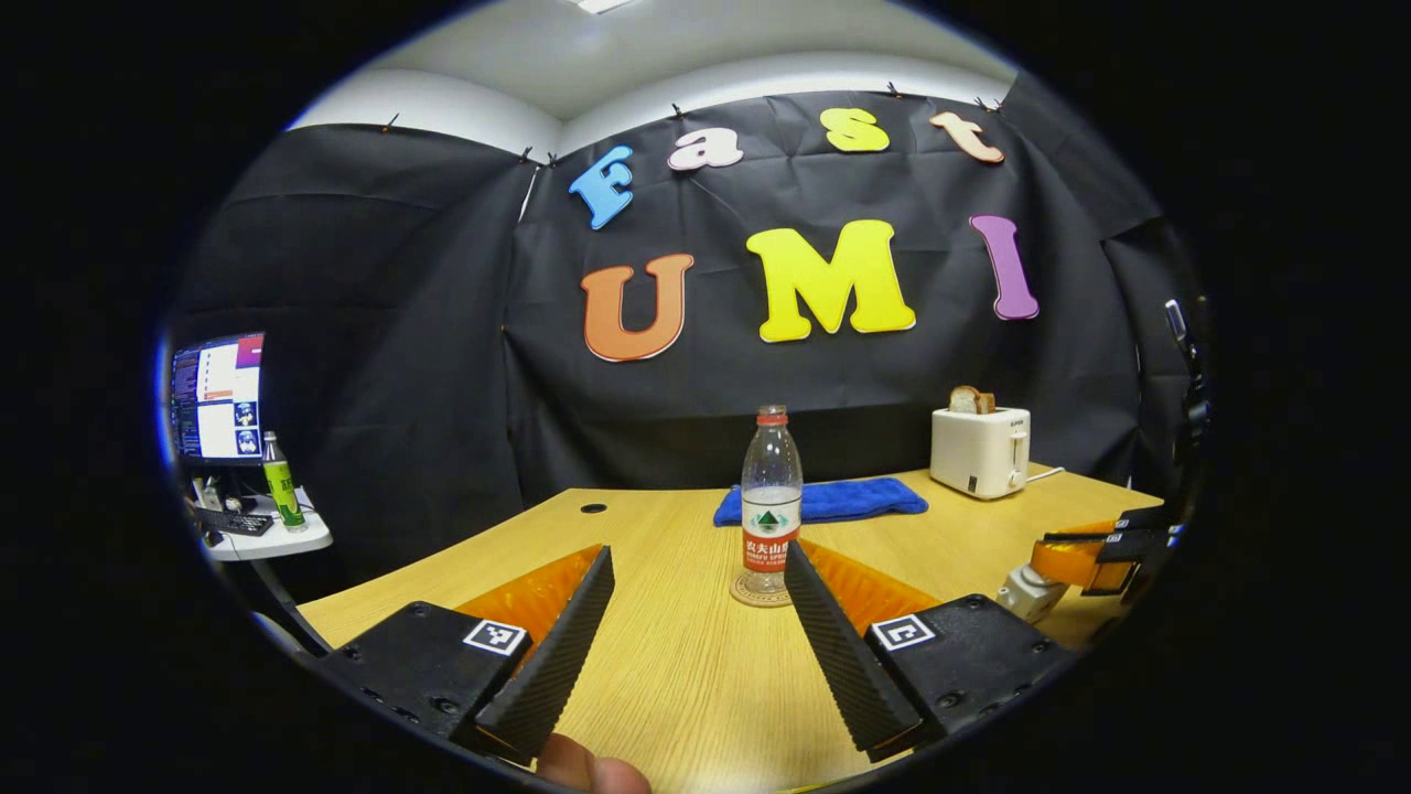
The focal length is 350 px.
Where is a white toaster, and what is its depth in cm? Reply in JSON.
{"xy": [977, 439], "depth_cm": 41.1}
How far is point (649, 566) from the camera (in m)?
0.378
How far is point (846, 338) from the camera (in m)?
0.648
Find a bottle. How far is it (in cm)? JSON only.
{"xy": [772, 475], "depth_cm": 29.7}
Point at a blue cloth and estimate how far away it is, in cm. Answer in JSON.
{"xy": [850, 500], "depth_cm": 49.5}
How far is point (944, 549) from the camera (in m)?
0.309
